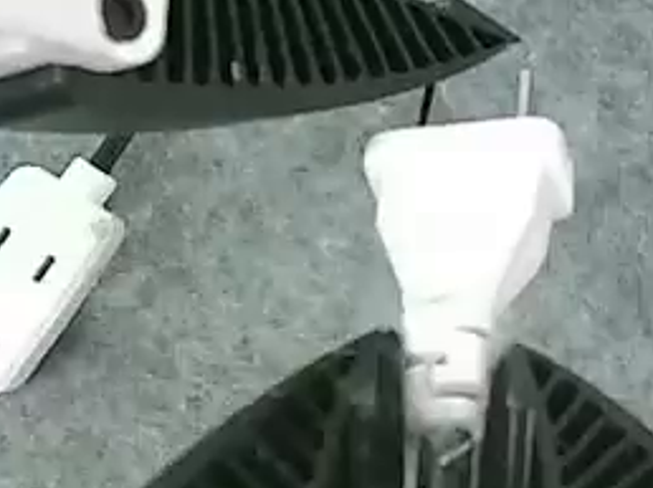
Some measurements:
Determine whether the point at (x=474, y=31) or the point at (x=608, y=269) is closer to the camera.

the point at (x=474, y=31)

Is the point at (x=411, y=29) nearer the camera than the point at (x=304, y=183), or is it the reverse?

the point at (x=411, y=29)

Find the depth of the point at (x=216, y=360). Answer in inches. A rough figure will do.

12 inches

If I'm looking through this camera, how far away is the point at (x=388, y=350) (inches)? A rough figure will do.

5 inches

